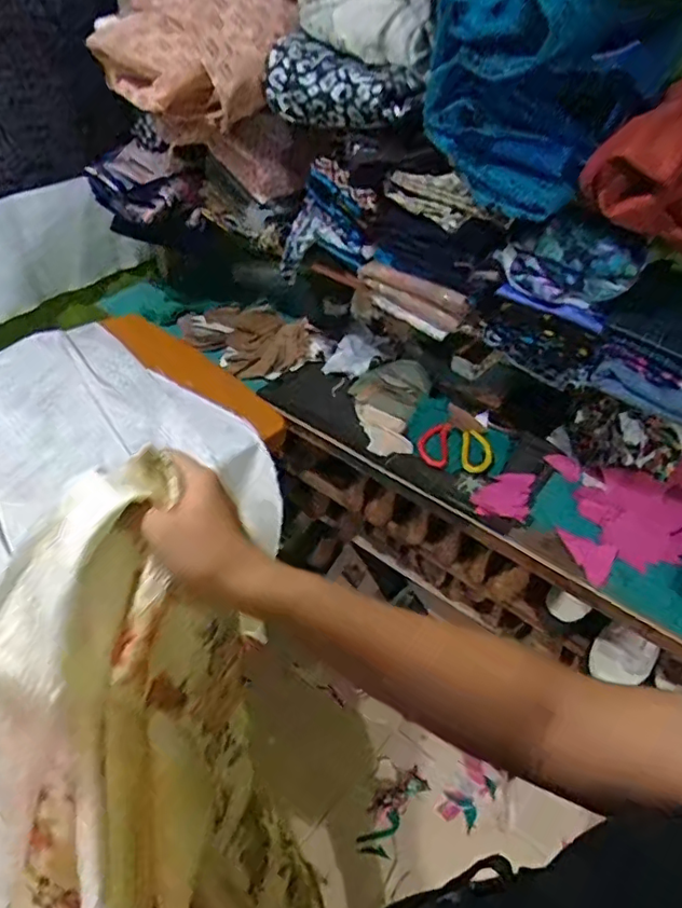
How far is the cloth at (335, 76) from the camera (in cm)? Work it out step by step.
Edges: (266, 63), (421, 112)
Physical size ≈ 23.5 cm
Apparent size = √((421 - 266)² + (112 - 63)²) = 163 px
Focal length ≈ 610 px
Distance from the camera = focal length · physical size / apparent size = 610 · 23.5 / 163 = 87.9 cm
